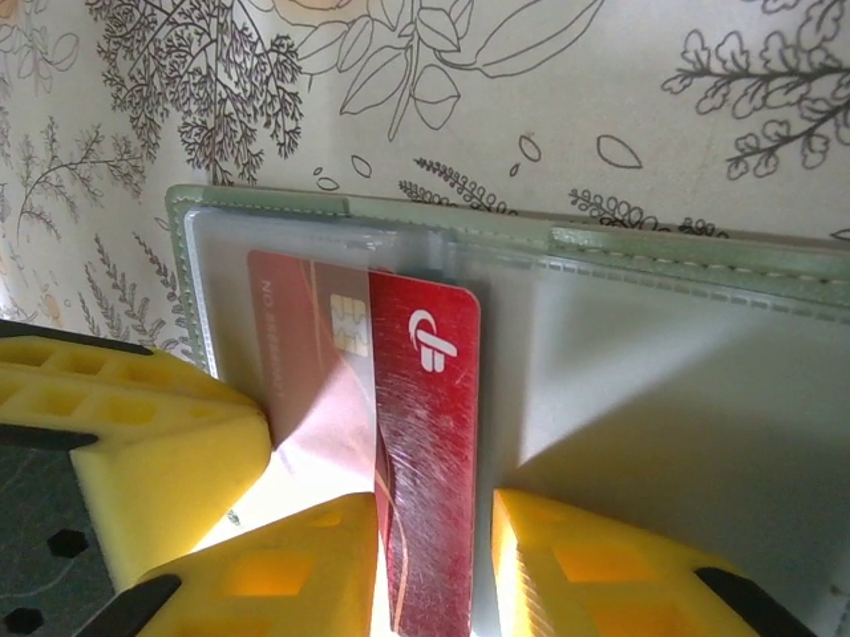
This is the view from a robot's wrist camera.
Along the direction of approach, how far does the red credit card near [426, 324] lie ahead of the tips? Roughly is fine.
I'd say 1 centimetre.
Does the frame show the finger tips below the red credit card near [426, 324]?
Yes.
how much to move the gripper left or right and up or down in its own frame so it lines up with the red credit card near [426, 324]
Move the gripper 0.1 cm to the left and 3.4 cm up.
